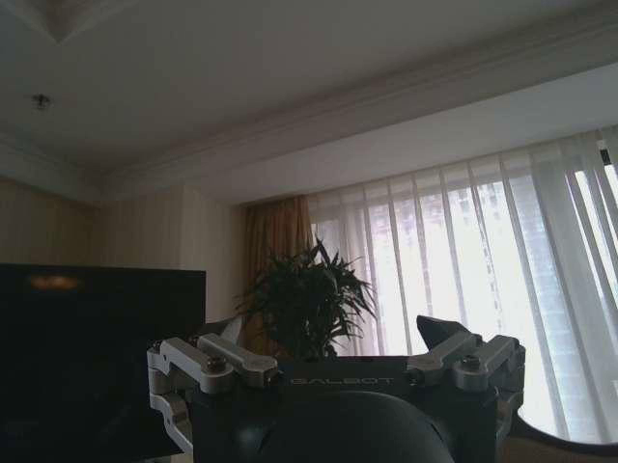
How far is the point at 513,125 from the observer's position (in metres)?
2.070

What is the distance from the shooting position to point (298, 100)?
2.093 meters

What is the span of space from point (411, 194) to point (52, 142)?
7.698 feet

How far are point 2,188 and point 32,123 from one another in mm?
473

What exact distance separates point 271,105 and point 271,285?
3.251 ft

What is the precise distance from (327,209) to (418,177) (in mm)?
721

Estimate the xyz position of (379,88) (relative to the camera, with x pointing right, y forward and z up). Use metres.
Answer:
(0.354, 1.958, 0.765)

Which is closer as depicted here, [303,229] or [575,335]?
[575,335]

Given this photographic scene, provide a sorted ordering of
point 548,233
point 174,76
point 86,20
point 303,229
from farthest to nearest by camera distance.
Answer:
point 303,229 → point 548,233 → point 174,76 → point 86,20

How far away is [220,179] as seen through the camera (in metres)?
2.434

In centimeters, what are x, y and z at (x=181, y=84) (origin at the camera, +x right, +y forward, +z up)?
(-64.7, 188.1, 75.6)

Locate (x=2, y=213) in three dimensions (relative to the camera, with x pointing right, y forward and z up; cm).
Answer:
(-181.9, 221.8, 13.3)

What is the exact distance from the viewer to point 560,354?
2.152 metres

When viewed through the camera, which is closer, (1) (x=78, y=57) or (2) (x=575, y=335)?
(1) (x=78, y=57)

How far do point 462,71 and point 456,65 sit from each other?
0.043m

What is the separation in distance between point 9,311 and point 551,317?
9.225 feet

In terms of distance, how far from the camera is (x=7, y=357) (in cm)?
163.5

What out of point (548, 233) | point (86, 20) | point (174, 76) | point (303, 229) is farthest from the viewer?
point (303, 229)

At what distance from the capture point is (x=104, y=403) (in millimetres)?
1767

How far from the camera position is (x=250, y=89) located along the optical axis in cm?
196.0

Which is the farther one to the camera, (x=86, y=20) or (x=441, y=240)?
(x=441, y=240)

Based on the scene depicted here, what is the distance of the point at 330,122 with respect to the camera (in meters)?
2.071

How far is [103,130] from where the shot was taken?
2208mm
